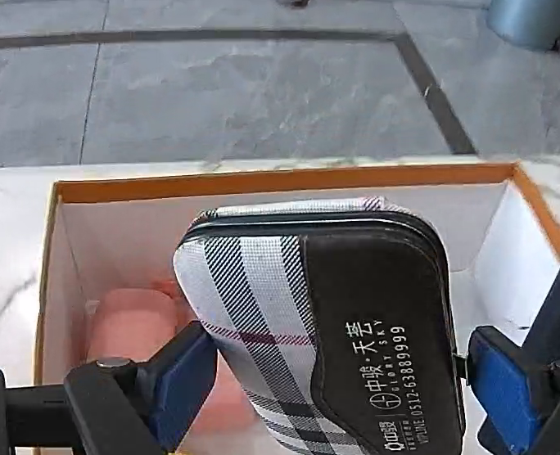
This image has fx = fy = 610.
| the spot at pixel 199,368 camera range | 0.128 m |
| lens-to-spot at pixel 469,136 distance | 1.234 m |
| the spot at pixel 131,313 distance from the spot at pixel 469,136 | 1.046 m |
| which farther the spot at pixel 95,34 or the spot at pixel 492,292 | the spot at pixel 95,34 |
